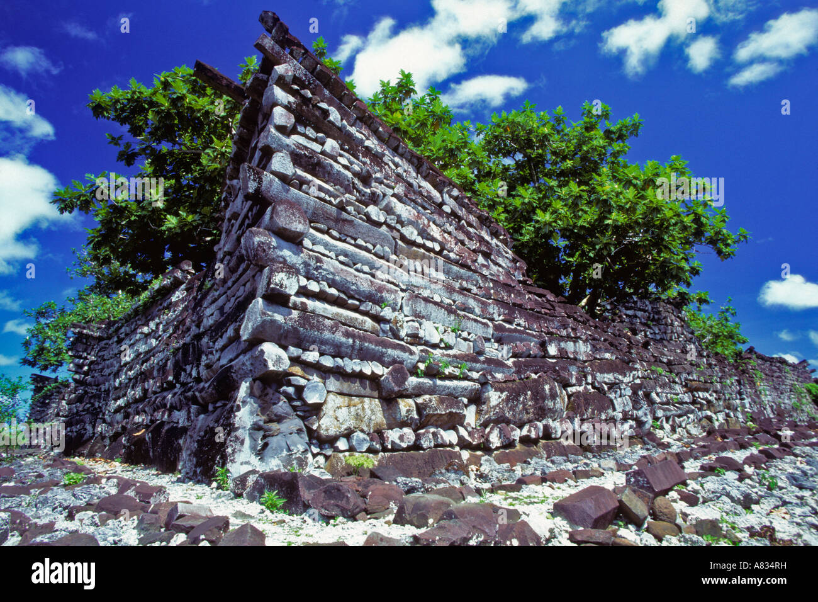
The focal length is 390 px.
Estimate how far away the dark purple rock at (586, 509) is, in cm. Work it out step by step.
Opposite edges: (553, 504), (618, 508)
Real size ~ 35.5 cm
Apparent size = sqrt((618 - 553)**2 + (508 - 504)**2) = 65 px
Depth = focal length * real size / apparent size = 390 * 35.5 / 65 = 213.0 cm
